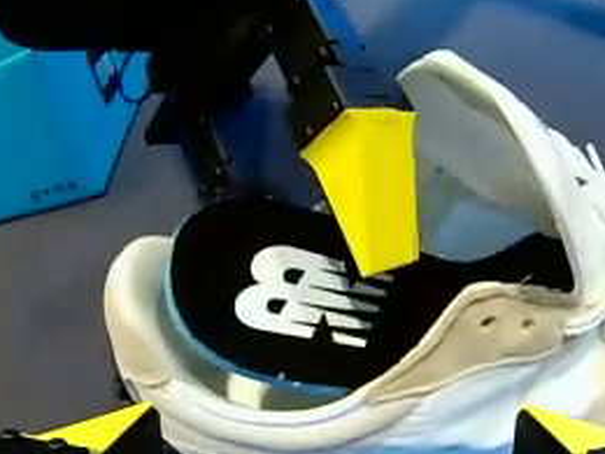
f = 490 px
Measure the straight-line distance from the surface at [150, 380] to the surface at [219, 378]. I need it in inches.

0.9 in

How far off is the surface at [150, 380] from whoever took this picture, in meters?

0.140 m

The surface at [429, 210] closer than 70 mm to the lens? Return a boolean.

false

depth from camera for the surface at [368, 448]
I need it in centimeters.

13.9 cm

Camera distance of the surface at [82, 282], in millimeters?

320 mm

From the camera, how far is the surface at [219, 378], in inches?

5.8 in

